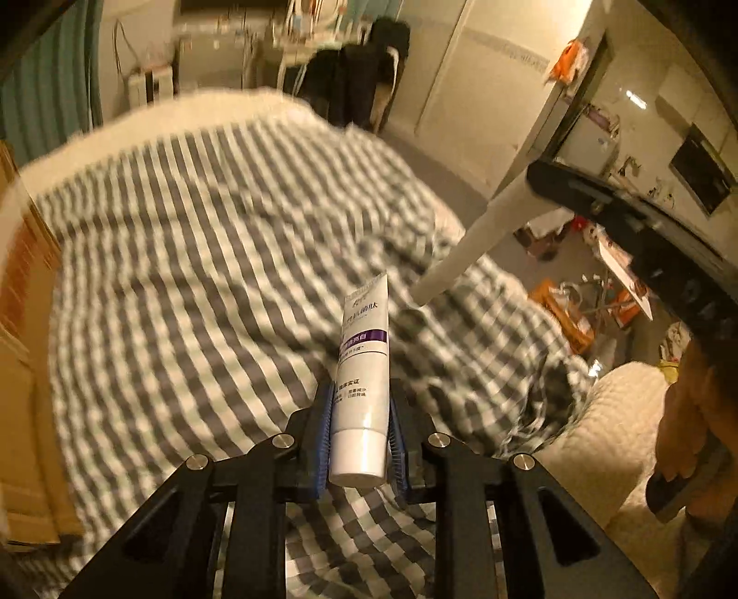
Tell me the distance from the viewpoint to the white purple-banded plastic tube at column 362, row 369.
11.0 centimetres
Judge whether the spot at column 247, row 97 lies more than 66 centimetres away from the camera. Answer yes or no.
no
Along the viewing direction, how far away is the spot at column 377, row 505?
14.3 centimetres
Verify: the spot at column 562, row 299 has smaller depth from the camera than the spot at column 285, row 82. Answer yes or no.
yes
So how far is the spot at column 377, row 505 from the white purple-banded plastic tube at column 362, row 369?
9.9 centimetres
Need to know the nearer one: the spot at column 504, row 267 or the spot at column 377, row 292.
the spot at column 377, row 292
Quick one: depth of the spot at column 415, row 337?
20.6 centimetres
